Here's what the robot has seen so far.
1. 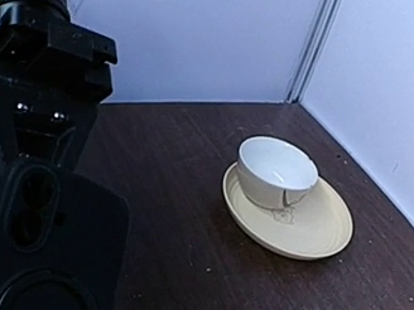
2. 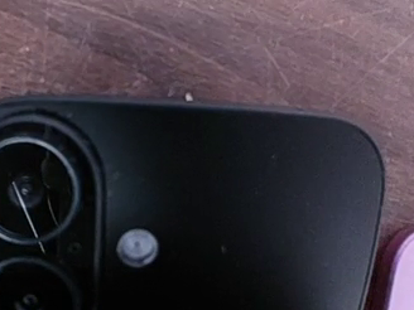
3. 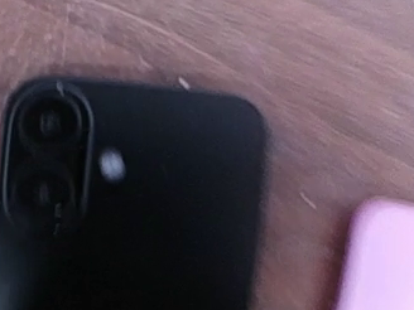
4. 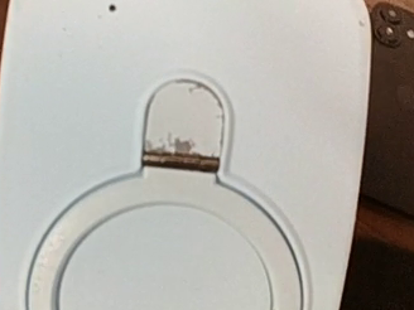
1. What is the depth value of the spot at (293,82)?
~3.2 inches
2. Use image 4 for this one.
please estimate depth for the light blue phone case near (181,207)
~3.1 inches
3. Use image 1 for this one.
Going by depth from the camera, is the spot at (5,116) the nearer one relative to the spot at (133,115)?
yes
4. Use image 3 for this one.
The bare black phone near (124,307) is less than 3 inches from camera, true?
no
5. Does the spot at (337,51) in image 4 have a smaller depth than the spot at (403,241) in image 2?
yes
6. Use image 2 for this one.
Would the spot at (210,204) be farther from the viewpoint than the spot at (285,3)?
no
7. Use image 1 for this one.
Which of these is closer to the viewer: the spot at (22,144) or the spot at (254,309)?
the spot at (22,144)
